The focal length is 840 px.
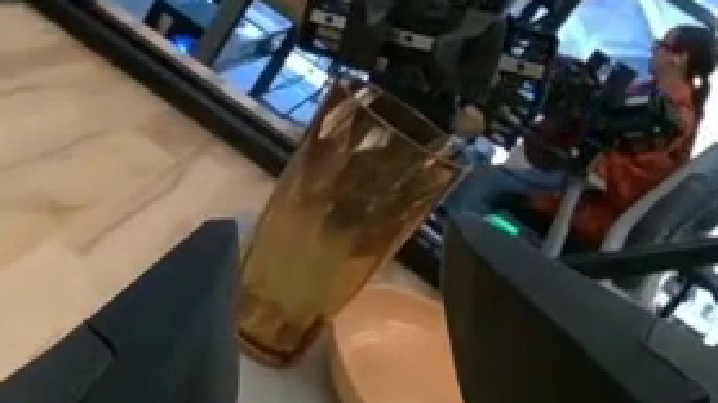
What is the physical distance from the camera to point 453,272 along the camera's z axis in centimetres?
10.3

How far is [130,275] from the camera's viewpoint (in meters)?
0.48

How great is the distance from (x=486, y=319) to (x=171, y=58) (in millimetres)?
782

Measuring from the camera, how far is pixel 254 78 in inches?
124.52

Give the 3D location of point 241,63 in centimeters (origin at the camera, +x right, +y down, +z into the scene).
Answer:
(-43.7, -50.9, 302.0)

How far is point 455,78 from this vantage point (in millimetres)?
559

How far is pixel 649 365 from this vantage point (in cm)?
7.1

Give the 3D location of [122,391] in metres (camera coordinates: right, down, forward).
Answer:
(-0.018, 0.014, 0.063)

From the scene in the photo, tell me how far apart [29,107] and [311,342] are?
26.7cm

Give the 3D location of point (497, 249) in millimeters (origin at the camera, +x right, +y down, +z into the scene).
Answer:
(15, 5, 98)

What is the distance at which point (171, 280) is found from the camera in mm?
85

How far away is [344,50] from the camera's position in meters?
0.59

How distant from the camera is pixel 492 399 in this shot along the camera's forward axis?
9.5cm

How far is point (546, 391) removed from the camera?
0.08 meters
